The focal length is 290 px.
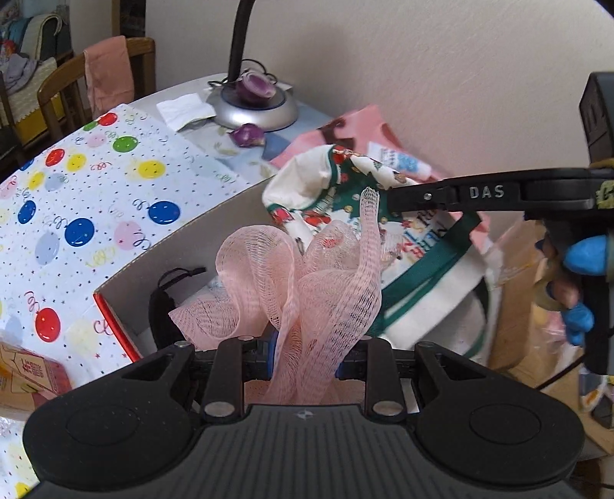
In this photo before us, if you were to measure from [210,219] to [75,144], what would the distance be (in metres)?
0.369

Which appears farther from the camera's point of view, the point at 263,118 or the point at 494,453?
the point at 263,118

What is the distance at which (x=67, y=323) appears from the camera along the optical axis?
0.220 m

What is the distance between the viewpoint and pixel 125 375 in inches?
2.62

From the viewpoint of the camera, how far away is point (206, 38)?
1.870 feet

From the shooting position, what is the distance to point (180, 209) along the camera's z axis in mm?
328

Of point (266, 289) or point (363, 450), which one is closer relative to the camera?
point (363, 450)

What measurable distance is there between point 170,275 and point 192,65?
75.0 centimetres

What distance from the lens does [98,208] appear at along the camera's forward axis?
0.299 meters

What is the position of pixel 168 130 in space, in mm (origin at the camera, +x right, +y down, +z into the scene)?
(-219, -199, 396)

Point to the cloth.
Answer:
(329, 191)

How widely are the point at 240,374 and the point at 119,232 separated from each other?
11.94 inches

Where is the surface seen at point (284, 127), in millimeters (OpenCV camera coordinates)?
(-35, -219, 462)

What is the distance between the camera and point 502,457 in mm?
34

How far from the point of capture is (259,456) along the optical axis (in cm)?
4.4

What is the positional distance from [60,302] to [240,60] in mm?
465

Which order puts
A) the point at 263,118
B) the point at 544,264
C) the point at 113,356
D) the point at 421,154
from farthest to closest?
the point at 421,154, the point at 263,118, the point at 544,264, the point at 113,356

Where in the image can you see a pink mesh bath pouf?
[295,276]

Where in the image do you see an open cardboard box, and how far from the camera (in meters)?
[184,253], 0.217 meters

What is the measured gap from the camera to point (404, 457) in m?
0.042
